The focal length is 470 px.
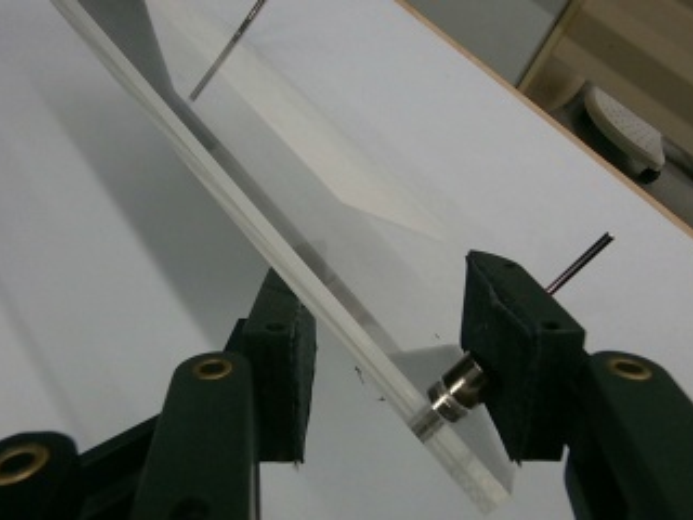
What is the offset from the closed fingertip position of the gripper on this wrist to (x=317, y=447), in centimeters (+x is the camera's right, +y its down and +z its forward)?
(-2.2, 7.6, 9.4)

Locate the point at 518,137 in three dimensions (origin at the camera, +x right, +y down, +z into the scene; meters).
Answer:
(0.156, -0.111, 0.423)

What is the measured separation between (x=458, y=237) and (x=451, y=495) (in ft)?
0.54

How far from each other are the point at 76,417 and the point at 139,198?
122 mm

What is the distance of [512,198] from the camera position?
1.194ft

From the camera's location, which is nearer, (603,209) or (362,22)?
(603,209)

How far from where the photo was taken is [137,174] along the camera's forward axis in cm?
27.1

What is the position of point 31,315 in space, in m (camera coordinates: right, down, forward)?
(-0.139, 0.024, 0.208)

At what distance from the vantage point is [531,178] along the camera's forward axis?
15.28 inches

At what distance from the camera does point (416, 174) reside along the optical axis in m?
0.35

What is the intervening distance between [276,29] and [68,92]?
19.4 centimetres

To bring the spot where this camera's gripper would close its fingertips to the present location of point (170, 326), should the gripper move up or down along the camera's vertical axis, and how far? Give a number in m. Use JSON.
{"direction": "down", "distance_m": 0.025}

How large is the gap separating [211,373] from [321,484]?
15.1cm

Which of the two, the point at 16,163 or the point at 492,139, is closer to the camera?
the point at 16,163

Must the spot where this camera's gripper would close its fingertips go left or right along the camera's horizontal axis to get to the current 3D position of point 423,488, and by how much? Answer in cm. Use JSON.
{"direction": "right", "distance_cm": 2.4}

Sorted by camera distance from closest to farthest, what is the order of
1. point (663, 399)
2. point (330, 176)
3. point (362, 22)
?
1. point (663, 399)
2. point (330, 176)
3. point (362, 22)

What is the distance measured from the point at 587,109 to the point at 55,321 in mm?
1968

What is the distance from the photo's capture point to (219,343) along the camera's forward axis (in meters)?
0.22

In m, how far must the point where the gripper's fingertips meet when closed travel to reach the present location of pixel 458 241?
0.21

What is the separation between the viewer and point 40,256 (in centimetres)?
22.5

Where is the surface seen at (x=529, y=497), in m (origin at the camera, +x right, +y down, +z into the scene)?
(0.086, 0.111, 0.219)

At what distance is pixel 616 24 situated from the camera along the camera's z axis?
121.6 centimetres

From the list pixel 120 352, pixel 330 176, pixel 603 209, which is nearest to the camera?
pixel 120 352

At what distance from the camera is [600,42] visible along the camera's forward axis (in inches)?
49.46

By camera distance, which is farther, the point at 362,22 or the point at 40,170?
the point at 362,22

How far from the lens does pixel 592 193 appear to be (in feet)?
1.31
